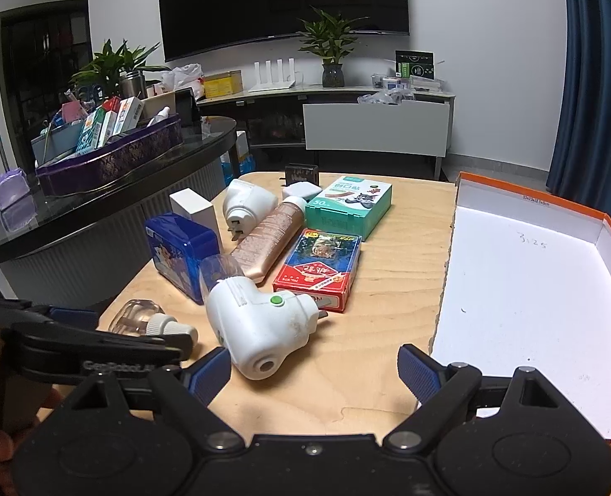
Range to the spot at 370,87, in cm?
131.3 cm

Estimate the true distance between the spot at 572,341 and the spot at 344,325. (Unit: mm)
205 mm

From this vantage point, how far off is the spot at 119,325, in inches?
8.1 in

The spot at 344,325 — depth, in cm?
23.0 cm

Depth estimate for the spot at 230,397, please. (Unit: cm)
18.5 cm

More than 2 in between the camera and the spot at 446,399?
yes

